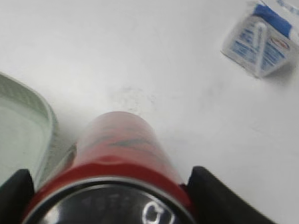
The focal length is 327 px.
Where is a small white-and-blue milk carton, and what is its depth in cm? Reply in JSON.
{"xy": [270, 33], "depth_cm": 32.6}
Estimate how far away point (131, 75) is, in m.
0.420
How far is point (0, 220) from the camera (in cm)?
8.5
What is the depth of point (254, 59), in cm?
38.2
